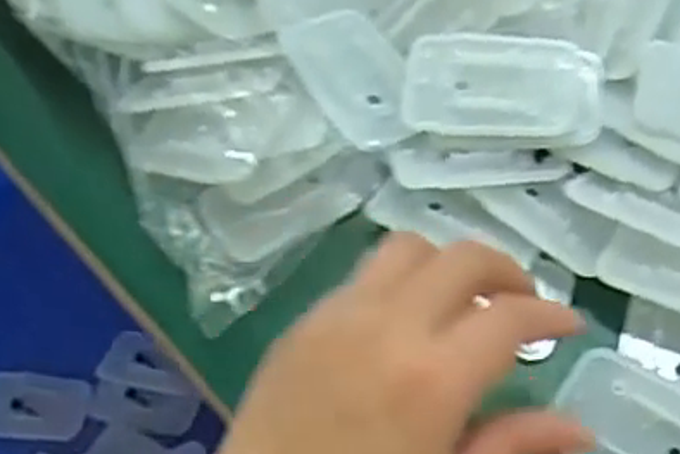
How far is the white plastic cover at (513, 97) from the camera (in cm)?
39.6
